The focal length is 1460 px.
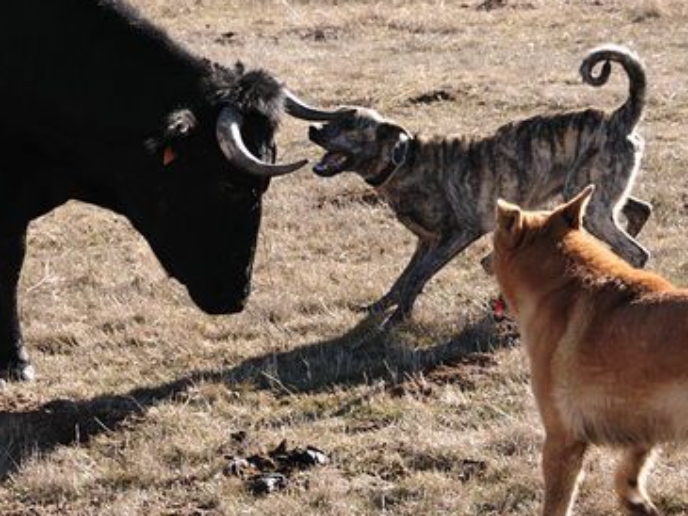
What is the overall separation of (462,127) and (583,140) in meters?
3.52

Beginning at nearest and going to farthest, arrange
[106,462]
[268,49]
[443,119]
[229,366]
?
[106,462], [229,366], [443,119], [268,49]

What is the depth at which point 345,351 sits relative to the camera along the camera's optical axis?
712cm

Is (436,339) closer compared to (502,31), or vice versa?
(436,339)

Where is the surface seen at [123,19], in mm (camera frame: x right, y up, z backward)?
(-964, 1042, -6350)

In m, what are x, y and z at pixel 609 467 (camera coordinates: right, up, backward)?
(1.02, -0.81, -5.66)

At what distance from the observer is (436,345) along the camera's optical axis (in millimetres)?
7177

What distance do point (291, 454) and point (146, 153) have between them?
4.68 feet

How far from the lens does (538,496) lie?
5439mm

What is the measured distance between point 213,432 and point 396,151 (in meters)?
2.25

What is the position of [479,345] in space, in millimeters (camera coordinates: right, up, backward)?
(660, -426, -7128)

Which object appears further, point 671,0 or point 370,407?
point 671,0

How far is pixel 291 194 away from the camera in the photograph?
9.63m

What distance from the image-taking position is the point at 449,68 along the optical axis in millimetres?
13121

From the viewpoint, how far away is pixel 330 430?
6.14 metres

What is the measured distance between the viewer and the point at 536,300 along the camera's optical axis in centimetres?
495

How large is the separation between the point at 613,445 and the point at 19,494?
7.57 ft

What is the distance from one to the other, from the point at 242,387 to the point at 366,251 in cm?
214

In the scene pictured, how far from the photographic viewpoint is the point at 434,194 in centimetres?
780

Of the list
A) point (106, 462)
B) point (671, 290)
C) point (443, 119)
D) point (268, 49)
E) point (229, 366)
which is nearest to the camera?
point (671, 290)

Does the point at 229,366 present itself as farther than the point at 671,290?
Yes

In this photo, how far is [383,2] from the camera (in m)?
16.1

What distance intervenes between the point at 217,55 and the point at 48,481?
339 inches
